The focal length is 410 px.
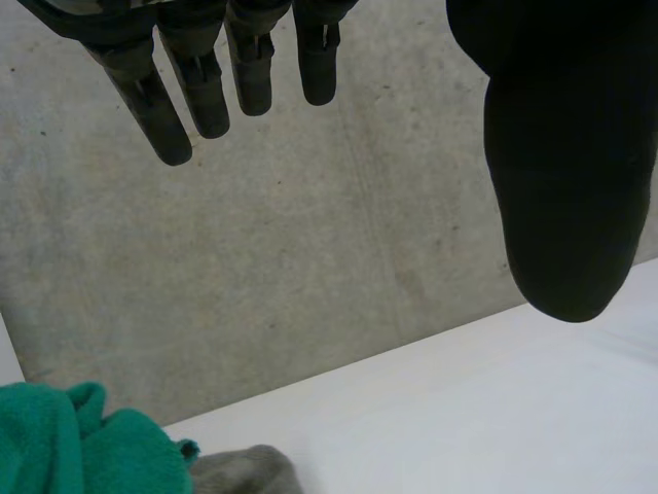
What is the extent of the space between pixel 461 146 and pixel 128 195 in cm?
54.4

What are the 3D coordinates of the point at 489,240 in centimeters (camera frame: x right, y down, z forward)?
(28.3, -1.8, 71.2)

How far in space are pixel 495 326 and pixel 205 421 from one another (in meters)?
0.478

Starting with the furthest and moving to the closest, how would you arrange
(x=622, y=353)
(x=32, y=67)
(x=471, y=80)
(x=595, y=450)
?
(x=471, y=80)
(x=32, y=67)
(x=622, y=353)
(x=595, y=450)

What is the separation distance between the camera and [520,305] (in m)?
0.725

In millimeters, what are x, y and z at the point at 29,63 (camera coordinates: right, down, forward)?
(-426, -265, 567)

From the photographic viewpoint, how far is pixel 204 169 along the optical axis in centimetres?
61.7

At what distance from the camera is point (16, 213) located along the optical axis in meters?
0.572

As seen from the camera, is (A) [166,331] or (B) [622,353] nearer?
(B) [622,353]

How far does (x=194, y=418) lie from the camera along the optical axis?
2.041 ft

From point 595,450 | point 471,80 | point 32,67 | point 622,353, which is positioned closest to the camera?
point 595,450

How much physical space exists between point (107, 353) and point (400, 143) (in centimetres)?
56.7

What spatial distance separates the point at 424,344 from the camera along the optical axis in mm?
664

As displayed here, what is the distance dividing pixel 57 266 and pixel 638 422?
0.719 metres

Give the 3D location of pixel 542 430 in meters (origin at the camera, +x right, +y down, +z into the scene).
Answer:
(0.196, 0.166, 0.369)

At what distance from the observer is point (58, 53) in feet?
1.878

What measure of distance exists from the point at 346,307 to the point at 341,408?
18.4cm

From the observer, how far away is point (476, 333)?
648 mm

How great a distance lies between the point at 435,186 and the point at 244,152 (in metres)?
0.322

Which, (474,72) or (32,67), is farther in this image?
(474,72)

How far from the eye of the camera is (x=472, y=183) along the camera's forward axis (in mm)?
701

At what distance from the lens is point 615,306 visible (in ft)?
1.975

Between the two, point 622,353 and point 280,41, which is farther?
point 280,41
